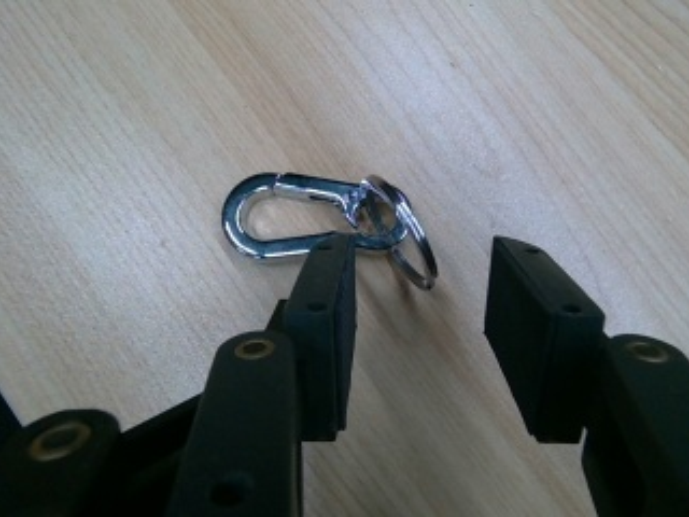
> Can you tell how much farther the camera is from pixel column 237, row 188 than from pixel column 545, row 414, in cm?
5.1 centimetres
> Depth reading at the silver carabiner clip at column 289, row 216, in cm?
12.6 centimetres
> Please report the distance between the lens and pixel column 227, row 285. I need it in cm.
12.3 centimetres
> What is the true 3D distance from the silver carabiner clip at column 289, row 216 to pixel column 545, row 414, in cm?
7.9 centimetres
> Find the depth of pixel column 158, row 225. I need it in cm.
12.6 centimetres
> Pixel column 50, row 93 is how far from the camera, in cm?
13.3 centimetres
